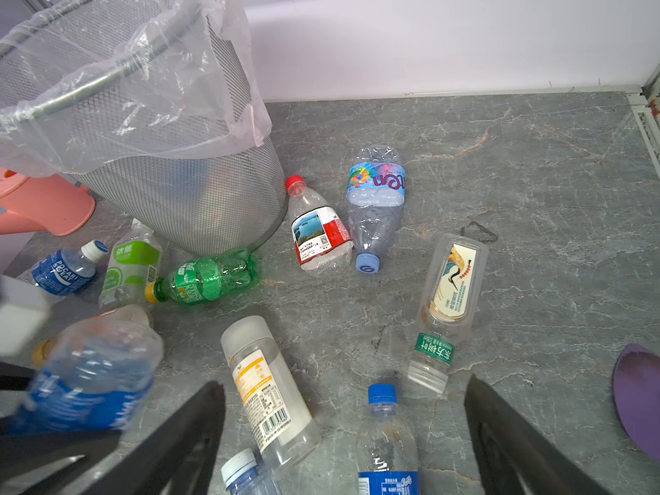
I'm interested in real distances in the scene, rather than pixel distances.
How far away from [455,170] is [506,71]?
228mm

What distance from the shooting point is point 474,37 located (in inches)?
18.40

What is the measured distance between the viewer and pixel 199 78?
25.4cm

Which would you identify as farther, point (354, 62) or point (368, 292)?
point (354, 62)

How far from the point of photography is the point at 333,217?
41.5cm

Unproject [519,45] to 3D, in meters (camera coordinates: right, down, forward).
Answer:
(0.331, -0.327, 0.459)

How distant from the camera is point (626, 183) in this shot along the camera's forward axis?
1.216 feet

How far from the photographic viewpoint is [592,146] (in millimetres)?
411

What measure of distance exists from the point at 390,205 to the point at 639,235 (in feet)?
1.037

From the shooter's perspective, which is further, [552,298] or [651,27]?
[651,27]

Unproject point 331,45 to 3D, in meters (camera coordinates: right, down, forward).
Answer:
(0.003, -0.373, 0.541)

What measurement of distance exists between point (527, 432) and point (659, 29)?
636 millimetres

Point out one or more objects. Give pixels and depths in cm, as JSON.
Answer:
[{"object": "blue-capped bottle", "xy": [386, 433], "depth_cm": 27.3}, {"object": "red-capped bottle", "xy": [319, 231], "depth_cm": 40.4}, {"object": "grey floor", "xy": [544, 193], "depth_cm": 39.3}, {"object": "orange-labelled bottle", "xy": [270, 394], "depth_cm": 30.0}, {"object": "green bottle", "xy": [205, 279], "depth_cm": 38.8}, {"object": "colourful label", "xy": [375, 201], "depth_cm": 39.8}]

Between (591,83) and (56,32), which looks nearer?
(56,32)

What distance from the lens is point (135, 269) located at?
43.6 centimetres

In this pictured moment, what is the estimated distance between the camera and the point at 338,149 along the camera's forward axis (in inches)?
21.06

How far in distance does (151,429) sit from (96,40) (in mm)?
479

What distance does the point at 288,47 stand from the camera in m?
0.562
